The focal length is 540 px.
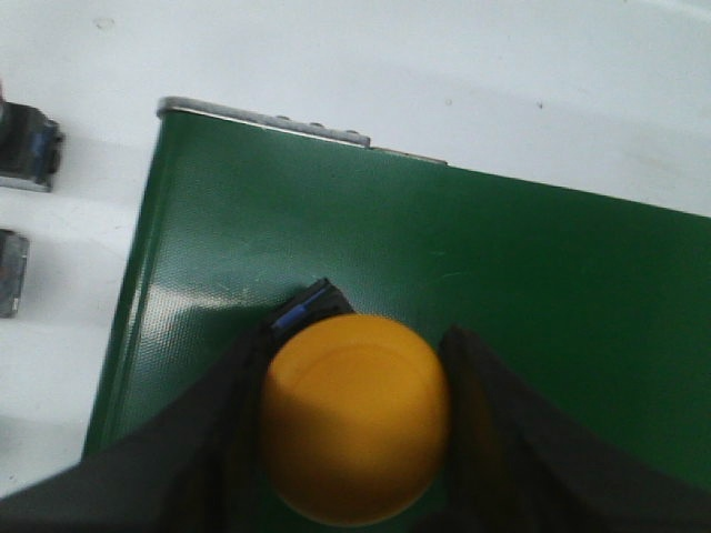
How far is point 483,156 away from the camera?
29.6cm

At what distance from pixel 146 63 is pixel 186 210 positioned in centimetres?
11.6

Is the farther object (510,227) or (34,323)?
(34,323)

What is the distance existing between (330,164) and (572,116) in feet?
0.572

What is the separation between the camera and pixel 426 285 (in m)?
0.207

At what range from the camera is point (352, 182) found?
207 mm

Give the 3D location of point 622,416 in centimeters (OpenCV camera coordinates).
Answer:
(10.3, 6.8, 21.3)

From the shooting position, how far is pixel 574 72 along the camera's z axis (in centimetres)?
31.7

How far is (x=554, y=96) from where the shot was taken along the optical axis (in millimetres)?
312

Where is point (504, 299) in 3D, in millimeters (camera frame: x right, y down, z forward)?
(58, 22, 212)

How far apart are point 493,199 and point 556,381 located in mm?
74

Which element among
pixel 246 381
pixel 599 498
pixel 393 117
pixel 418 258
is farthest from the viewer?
pixel 393 117

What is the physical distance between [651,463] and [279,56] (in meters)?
0.250

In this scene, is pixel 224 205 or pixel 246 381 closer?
pixel 246 381

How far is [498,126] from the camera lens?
0.301m

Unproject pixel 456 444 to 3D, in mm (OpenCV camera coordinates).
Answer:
(20, 41, 110)

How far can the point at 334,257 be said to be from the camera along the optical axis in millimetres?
202

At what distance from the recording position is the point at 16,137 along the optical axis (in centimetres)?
21.6

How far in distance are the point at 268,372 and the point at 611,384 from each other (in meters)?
0.158

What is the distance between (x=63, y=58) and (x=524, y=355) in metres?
0.249

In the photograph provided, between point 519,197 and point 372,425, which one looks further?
point 519,197

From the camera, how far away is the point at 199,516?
7.2 cm

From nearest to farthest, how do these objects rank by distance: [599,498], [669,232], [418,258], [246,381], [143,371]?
[599,498], [246,381], [143,371], [418,258], [669,232]
